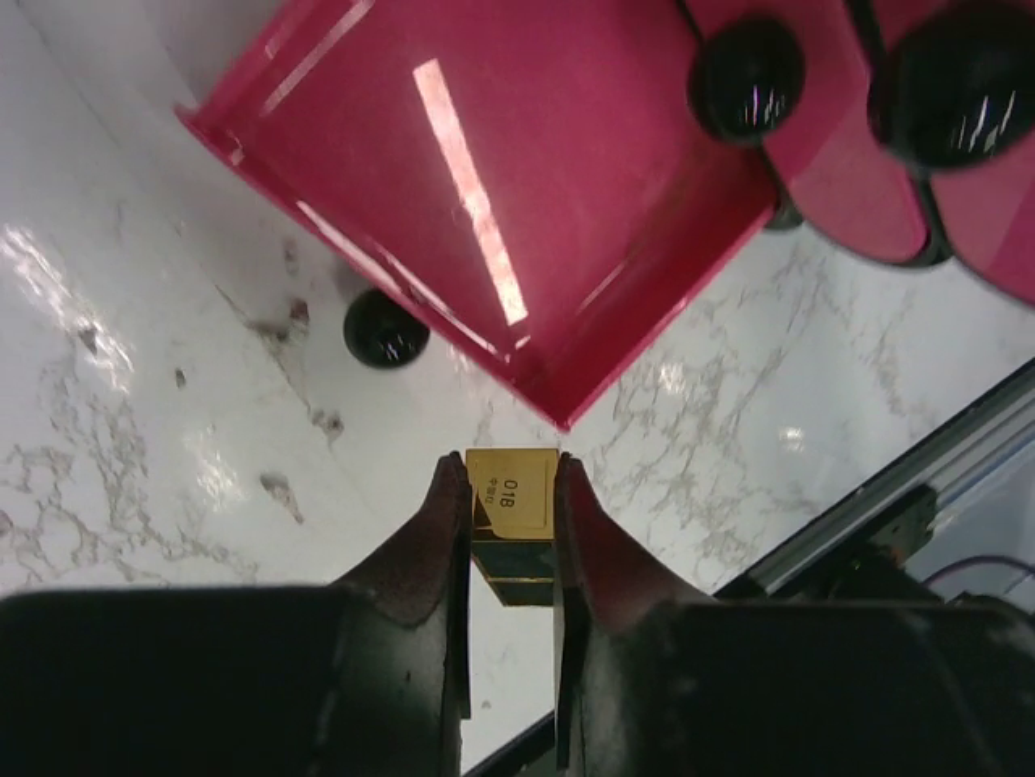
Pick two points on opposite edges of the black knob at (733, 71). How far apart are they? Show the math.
True size ≈ 2.8 cm
Edge pixels: (699, 55), (795, 102)
Apparent size = √((795 − 699)² + (102 − 55)²) = 107 px
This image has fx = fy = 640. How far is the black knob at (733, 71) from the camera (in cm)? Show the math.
Depth = focal length × true size ÷ apparent size = 640 × 2.8 ÷ 107 = 16.7 cm
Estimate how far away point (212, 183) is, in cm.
20.4
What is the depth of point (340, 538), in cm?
28.4
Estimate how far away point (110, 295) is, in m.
0.204
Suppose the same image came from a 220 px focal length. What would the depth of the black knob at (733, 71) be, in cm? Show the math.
Depth = focal length × true size ÷ apparent size = 220 × 2.8 ÷ 107 = 5.8 cm
